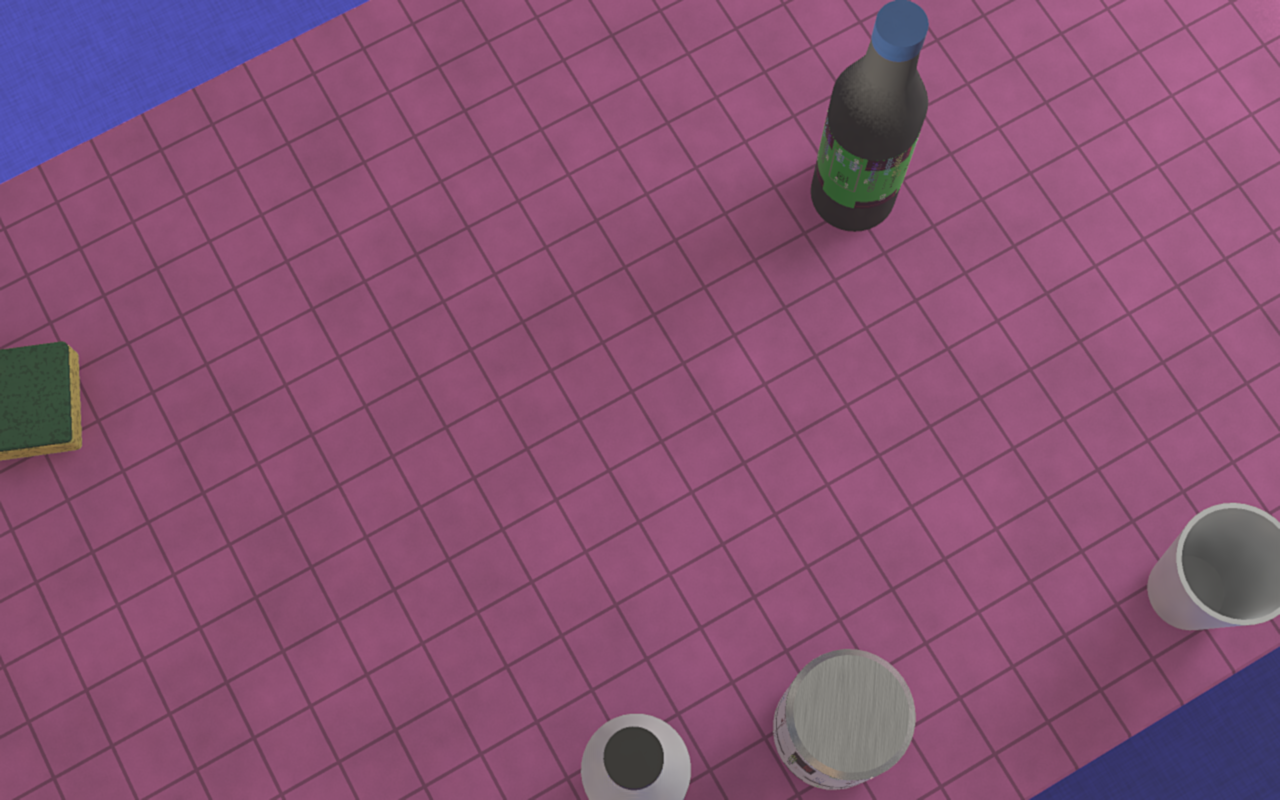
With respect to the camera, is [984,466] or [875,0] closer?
[984,466]

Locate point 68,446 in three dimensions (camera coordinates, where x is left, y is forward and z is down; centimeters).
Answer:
(37.9, 105.5, 3.1)

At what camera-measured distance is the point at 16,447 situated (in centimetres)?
104.3

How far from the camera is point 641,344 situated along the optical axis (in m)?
1.085

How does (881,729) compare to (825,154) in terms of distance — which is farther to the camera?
(825,154)

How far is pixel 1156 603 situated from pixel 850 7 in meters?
0.473

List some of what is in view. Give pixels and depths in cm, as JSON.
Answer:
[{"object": "can", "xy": [844, 719], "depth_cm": 90.4}, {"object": "cup", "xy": [1220, 570], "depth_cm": 102.8}]

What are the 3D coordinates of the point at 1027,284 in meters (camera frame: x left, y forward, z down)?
(-0.267, 1.095, -0.080)

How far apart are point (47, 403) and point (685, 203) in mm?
450

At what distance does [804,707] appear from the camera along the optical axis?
90.6 centimetres

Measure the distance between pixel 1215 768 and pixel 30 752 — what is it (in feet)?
3.973

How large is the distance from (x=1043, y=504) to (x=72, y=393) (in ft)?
2.131

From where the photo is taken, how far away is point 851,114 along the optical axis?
0.967 metres

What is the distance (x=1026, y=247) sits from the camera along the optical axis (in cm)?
110.3

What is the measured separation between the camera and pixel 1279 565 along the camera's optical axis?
3.150 feet

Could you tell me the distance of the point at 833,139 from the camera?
1.004 meters

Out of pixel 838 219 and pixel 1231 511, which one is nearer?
pixel 1231 511

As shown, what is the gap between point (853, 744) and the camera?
0.900 meters
